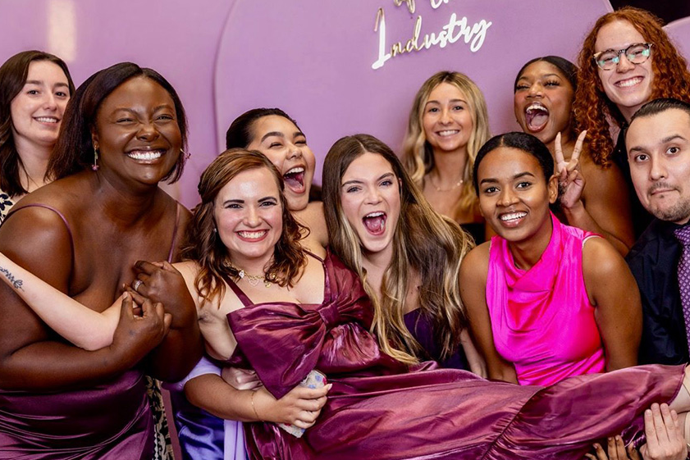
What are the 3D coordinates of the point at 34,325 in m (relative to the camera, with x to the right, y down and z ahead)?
(-0.85, 0.26, 2.57)

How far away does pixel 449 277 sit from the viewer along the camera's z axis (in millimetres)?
3083

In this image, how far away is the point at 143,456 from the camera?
9.29 feet

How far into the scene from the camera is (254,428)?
2856mm

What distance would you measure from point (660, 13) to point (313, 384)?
105 inches

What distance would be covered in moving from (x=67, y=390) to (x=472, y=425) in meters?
1.16

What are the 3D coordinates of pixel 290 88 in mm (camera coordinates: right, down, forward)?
(-238, -617, 4021)

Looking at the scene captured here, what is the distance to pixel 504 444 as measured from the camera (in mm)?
2558

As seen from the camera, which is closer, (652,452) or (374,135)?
(652,452)

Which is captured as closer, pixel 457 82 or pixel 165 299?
pixel 165 299

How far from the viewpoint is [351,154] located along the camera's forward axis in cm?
315

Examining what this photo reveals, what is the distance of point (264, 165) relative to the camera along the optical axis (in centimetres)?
298

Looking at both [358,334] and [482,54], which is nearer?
[358,334]

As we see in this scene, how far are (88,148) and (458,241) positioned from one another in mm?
1273

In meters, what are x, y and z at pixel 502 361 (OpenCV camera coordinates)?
(0.51, 0.43, 2.96)

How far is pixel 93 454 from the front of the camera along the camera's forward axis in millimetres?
2736

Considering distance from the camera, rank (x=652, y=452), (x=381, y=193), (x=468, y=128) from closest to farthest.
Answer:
(x=652, y=452), (x=381, y=193), (x=468, y=128)

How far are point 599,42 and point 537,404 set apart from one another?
143 cm

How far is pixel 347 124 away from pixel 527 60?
2.67ft

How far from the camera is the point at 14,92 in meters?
3.43

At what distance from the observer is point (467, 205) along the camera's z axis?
3643mm

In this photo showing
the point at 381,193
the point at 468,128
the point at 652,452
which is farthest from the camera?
the point at 468,128

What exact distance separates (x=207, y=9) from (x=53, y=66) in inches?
33.6
